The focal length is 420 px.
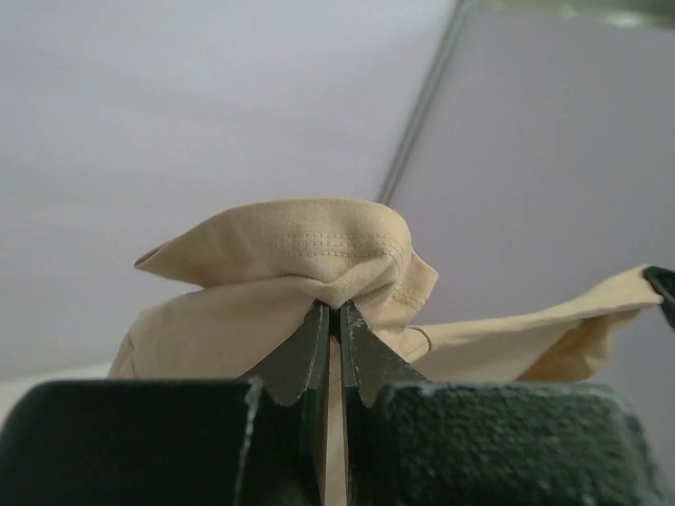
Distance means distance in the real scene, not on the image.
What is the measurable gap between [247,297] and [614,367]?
805mm

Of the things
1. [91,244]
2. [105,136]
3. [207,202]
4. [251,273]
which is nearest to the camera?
[251,273]

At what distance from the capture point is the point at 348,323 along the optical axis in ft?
0.381

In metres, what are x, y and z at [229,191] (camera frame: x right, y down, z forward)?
(-0.195, -0.127, 0.781)

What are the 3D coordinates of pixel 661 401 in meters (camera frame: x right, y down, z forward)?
(0.550, 0.237, 0.685)

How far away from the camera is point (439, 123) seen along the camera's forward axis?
971 millimetres

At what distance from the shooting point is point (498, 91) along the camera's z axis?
861mm

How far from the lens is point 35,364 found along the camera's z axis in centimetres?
74.5

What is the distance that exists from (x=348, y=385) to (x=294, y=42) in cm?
72.0

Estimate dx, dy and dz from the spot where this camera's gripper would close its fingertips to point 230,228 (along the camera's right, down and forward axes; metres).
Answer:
(-0.036, -0.029, 0.004)

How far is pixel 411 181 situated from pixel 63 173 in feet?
2.427

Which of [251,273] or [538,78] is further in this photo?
[538,78]

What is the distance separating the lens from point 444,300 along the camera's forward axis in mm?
1010

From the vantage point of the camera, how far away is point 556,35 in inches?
30.42

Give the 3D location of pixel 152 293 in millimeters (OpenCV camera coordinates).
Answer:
(-351, 66, 812)

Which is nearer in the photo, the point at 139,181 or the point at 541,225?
the point at 139,181

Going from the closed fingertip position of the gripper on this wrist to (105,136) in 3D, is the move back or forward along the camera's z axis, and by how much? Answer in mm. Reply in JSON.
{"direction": "forward", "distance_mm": 449}

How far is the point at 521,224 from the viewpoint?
85.9 cm

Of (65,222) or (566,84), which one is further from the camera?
(566,84)

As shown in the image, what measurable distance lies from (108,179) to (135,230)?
0.104 metres

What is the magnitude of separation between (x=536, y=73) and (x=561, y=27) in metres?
0.083

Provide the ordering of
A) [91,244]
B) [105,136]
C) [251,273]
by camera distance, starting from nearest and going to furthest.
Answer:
[251,273]
[105,136]
[91,244]

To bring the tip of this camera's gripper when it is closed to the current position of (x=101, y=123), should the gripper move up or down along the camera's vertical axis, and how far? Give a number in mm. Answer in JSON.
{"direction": "up", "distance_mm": 208}

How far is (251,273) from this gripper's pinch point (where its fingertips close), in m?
0.032

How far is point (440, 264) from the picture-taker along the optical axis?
3.322ft

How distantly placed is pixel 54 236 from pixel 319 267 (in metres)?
0.649

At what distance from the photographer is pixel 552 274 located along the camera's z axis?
0.822m
